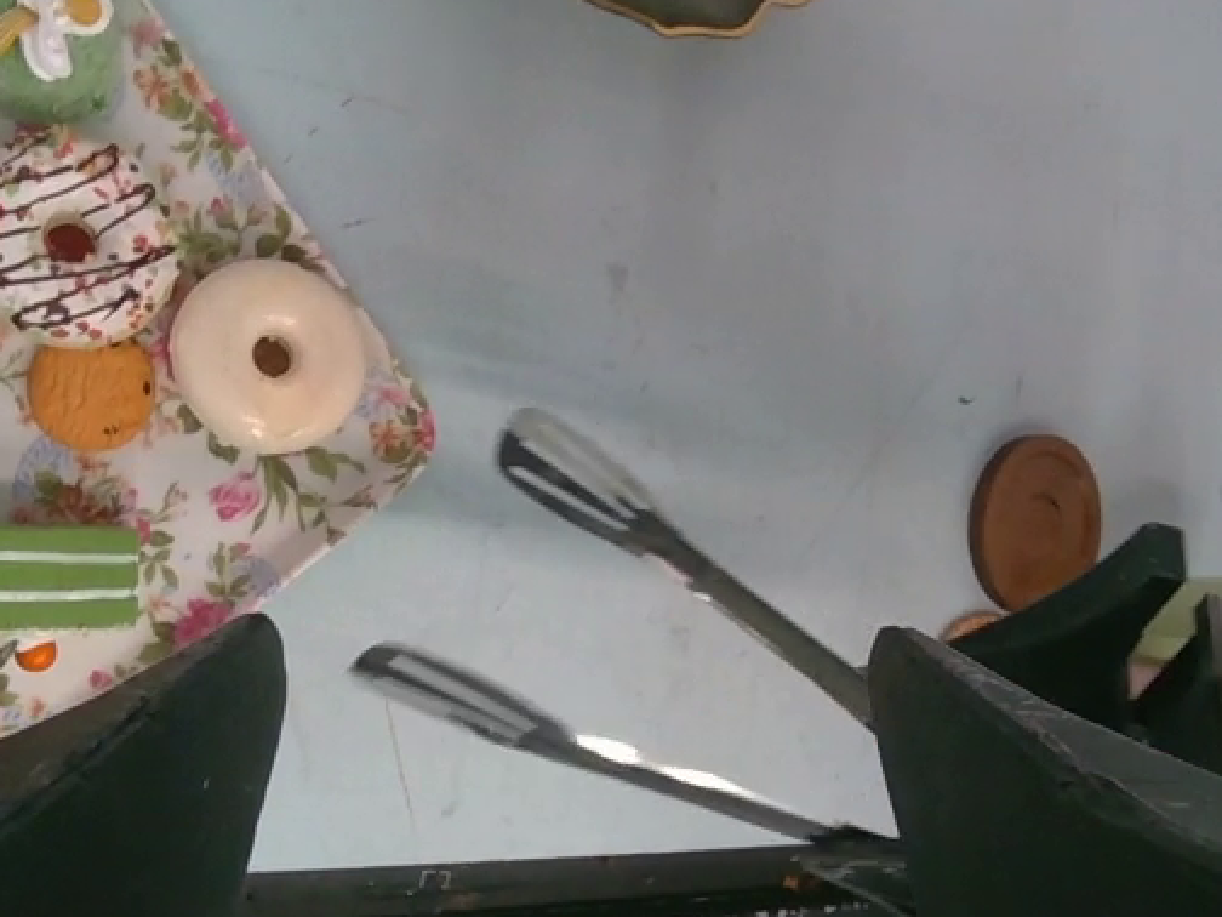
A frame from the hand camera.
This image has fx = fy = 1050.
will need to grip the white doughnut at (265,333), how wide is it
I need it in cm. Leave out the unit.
6.7
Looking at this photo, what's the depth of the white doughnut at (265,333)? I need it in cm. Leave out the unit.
37.1
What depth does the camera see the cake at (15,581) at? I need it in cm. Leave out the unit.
33.4
